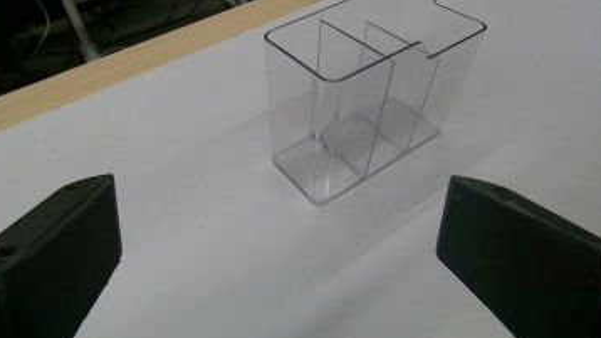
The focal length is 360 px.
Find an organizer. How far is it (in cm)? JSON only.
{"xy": [348, 100], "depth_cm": 18.3}
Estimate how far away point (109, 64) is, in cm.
41.6
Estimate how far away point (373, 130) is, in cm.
21.7
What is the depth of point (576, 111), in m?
0.288
